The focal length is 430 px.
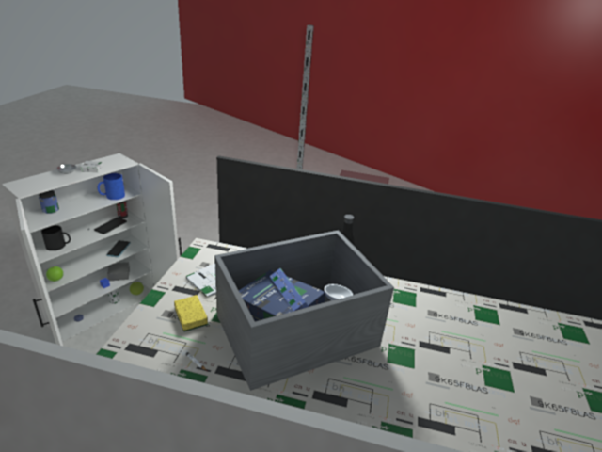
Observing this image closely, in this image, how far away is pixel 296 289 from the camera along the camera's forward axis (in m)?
1.21

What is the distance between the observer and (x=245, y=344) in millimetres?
1058

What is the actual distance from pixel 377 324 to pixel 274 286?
306 mm

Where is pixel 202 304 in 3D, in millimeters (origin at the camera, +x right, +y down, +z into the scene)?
(-308, 246, 1357)

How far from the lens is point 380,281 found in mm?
1178

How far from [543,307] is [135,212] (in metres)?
2.03

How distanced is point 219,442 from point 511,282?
145.9cm

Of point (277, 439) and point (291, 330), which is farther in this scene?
point (291, 330)

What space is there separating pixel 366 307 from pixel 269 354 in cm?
27.9

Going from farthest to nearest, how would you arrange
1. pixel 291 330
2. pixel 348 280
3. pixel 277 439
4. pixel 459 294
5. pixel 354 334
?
pixel 459 294 > pixel 348 280 > pixel 354 334 > pixel 291 330 > pixel 277 439

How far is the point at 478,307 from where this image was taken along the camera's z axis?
1441 millimetres

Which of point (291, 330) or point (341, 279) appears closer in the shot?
point (291, 330)

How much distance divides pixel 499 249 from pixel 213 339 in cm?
111.0

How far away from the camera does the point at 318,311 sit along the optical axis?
106.0 centimetres

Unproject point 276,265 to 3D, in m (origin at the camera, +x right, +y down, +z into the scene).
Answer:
(-0.076, 0.118, 1.314)

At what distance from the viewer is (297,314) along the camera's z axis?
103.3cm

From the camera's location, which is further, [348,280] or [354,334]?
[348,280]

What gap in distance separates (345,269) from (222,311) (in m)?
0.39

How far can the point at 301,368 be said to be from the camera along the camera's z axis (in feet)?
3.76

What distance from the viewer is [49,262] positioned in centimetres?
221.4

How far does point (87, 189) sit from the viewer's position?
2218 millimetres

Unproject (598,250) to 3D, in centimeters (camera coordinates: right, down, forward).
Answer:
(107.2, 9.0, 156.1)

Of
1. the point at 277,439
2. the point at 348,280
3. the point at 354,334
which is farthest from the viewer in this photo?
the point at 348,280
